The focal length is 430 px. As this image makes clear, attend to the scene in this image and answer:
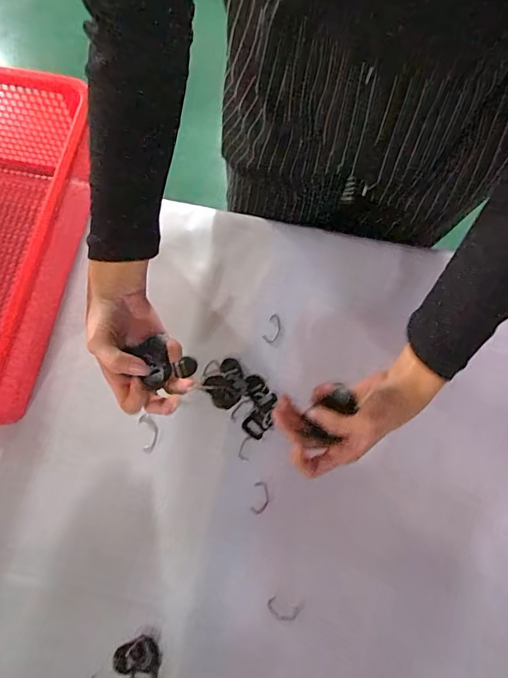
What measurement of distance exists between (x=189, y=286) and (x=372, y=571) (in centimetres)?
37.5

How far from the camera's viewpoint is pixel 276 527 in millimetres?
454

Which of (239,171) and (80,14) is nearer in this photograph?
(239,171)

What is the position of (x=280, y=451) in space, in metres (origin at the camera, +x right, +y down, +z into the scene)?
(0.028, 0.123, 0.473)

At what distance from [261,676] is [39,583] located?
0.240 metres

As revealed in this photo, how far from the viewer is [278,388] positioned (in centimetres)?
49.2

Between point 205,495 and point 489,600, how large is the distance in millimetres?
307

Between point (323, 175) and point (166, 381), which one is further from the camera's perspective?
point (323, 175)

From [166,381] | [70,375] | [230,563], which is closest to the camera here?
[166,381]

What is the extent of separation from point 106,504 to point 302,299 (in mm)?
317

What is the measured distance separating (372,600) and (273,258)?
1.277ft

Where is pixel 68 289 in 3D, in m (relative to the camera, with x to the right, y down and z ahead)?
(-0.222, -0.059, 0.518)

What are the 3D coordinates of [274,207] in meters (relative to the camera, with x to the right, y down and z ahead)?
(0.025, -0.161, 0.536)

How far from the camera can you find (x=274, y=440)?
0.475 m

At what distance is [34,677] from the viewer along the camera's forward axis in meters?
0.421

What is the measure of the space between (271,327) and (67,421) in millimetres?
254

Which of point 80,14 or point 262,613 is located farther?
point 80,14

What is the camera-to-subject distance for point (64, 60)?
1703 millimetres

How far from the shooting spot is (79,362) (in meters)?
0.496

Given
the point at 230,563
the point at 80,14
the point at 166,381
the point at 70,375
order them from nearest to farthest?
the point at 166,381 → the point at 230,563 → the point at 70,375 → the point at 80,14

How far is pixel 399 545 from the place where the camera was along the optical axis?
1.514 ft

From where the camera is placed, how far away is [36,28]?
1655 mm

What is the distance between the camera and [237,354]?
49.9 centimetres
